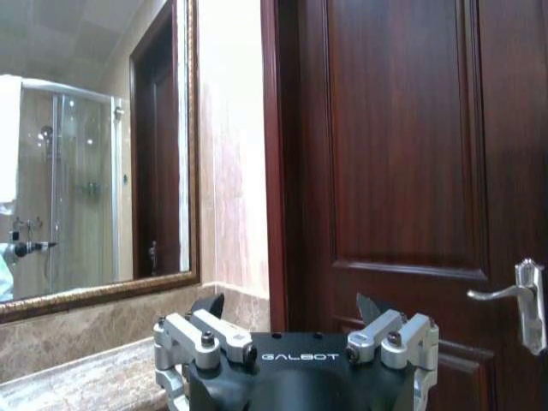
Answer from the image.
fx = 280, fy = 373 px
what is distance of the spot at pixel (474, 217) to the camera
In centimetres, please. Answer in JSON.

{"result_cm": 63.8}

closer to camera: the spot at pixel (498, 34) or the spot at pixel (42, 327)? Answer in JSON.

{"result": "spot at pixel (498, 34)"}

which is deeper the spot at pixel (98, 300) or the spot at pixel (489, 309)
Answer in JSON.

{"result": "spot at pixel (98, 300)"}

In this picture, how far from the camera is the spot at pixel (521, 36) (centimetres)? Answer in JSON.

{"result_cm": 58.7}

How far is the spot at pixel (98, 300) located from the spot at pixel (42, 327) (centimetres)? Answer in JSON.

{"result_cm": 14.1}

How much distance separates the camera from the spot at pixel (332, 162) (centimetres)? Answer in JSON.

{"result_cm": 90.9}

